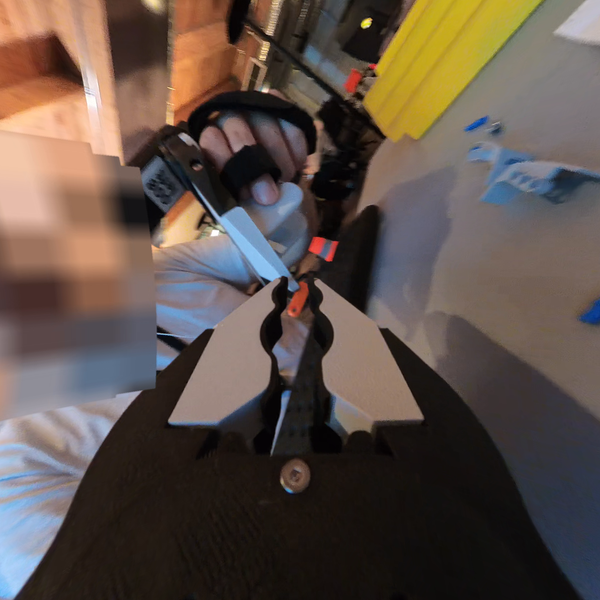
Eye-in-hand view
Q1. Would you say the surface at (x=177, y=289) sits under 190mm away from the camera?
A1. no

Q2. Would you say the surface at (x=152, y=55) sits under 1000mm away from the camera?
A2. no

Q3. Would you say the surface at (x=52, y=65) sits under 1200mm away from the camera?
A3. no

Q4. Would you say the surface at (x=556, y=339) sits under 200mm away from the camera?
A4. yes

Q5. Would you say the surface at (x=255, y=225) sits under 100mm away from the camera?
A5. no

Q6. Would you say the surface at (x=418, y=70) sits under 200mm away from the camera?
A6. no

